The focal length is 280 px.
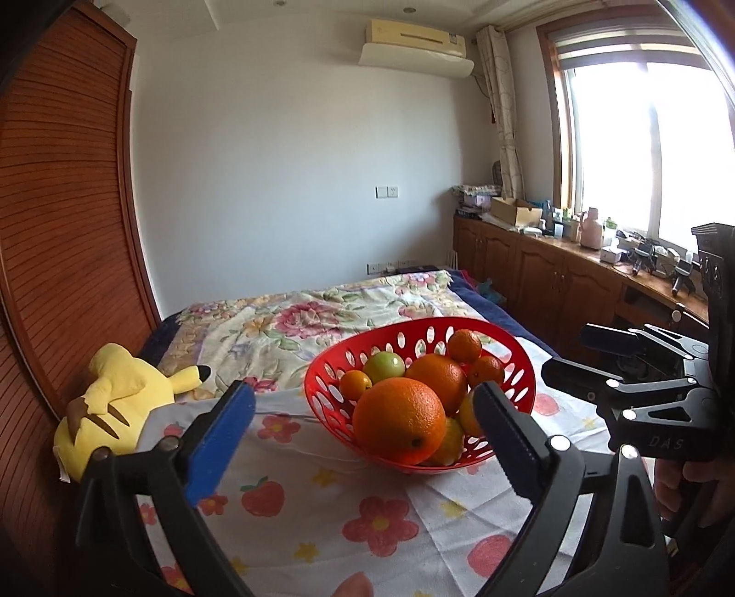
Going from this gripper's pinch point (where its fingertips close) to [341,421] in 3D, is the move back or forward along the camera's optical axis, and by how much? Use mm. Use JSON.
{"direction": "forward", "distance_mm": 147}

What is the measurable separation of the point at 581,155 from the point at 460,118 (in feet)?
3.38

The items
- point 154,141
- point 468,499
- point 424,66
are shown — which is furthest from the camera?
point 424,66

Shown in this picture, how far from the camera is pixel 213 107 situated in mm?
1401

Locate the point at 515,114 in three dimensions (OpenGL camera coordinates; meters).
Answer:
(1.123, 1.420, -1.540)

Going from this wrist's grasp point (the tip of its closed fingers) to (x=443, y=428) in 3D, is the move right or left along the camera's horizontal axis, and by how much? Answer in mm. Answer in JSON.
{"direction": "right", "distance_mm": 64}

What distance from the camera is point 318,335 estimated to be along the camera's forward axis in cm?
104.2

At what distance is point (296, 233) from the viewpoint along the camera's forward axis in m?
1.97

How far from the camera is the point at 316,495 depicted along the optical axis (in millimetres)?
238

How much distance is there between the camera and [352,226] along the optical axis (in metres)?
2.05

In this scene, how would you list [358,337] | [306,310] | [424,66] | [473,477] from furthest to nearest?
[424,66]
[306,310]
[358,337]
[473,477]

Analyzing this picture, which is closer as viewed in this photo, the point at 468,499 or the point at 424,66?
the point at 468,499

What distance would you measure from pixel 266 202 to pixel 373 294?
110.6 cm

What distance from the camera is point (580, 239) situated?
1.27 m

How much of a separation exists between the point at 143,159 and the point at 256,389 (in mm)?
1950

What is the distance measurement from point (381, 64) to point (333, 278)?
1732 mm

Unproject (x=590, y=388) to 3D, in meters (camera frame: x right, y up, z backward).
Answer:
(0.123, -0.046, -0.112)

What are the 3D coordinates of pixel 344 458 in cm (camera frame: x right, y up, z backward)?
(-2.3, -17.4, -28.5)

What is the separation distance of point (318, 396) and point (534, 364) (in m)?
0.36

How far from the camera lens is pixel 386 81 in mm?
1616

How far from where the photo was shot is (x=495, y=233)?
1735 millimetres

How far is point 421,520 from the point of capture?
20.8 cm

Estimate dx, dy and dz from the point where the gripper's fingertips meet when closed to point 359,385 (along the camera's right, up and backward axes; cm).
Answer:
(-0.6, -5.5, -17.0)

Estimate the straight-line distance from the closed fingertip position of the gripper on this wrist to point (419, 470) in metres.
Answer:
0.11

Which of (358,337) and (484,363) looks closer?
(484,363)

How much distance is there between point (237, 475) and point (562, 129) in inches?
88.27

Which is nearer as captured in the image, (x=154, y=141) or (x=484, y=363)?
(x=484, y=363)
